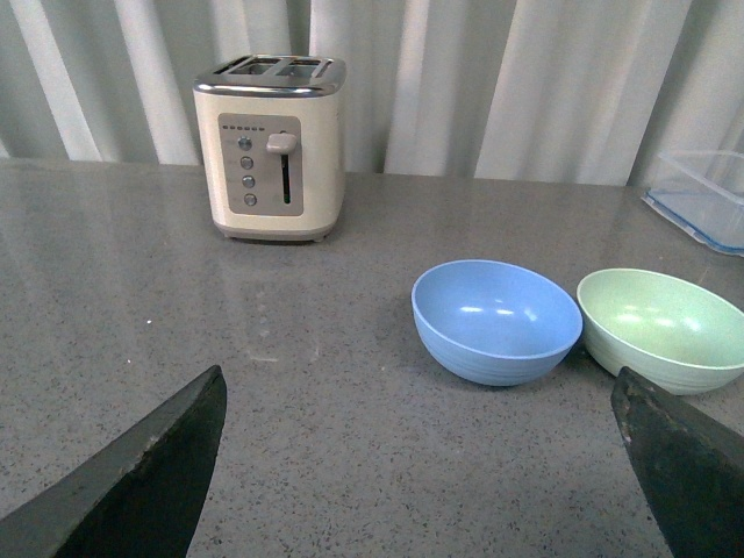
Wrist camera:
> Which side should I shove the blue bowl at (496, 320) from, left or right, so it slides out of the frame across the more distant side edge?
right
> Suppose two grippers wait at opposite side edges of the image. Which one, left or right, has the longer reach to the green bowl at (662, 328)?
left
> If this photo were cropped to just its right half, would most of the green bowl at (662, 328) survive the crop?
yes
